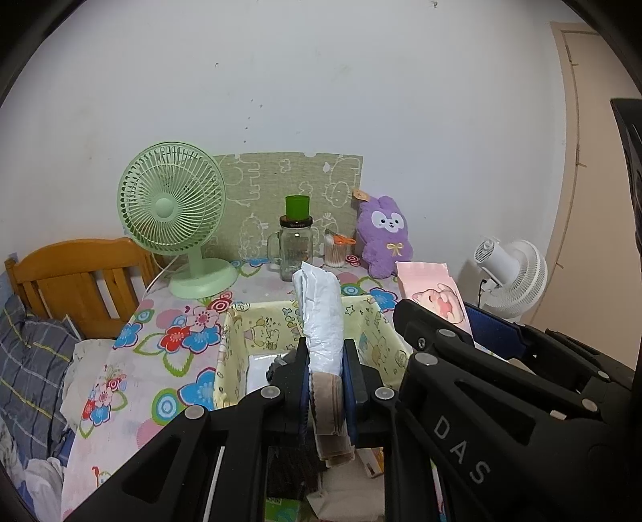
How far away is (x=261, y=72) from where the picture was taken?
1.380ft

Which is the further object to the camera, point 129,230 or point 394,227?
point 394,227

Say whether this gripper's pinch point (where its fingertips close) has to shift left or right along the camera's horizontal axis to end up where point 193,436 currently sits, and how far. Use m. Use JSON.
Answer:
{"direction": "left", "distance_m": 0.037}

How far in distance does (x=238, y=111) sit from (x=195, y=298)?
44.9 centimetres

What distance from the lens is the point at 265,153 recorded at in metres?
0.532

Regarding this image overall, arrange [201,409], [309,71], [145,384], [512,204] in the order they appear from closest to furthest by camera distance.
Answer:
1. [201,409]
2. [145,384]
3. [309,71]
4. [512,204]

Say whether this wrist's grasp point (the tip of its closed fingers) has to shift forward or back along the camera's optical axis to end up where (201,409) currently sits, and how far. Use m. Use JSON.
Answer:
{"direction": "back", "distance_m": 0.065}

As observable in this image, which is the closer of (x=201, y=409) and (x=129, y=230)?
(x=201, y=409)

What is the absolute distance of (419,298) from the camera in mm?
128

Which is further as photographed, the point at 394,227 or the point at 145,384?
the point at 394,227

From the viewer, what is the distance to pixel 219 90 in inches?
16.62

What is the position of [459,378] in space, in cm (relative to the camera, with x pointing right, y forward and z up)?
(3.6, 5.5, -2.6)

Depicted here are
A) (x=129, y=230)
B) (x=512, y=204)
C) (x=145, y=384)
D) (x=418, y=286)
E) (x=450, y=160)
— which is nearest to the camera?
(x=418, y=286)

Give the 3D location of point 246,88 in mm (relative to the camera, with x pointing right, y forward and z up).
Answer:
(-185, 436, 460)

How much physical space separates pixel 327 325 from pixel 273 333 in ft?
0.771

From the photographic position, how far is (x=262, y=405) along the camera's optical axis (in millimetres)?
69

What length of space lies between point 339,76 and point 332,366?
0.657 meters

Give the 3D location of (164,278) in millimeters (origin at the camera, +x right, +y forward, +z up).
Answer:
(-405, 533, 5)

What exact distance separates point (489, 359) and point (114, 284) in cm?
84.7

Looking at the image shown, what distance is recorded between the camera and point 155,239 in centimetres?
36.4

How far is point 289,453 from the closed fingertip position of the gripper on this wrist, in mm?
119

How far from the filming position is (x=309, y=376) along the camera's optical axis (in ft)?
0.307

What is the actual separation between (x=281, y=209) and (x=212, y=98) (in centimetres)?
35.1

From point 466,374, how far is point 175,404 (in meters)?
0.337

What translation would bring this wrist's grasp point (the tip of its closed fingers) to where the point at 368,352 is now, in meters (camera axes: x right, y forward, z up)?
(0.061, 0.190, -0.063)

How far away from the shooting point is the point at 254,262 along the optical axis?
0.630 m

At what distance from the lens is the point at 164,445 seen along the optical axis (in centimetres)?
4.8
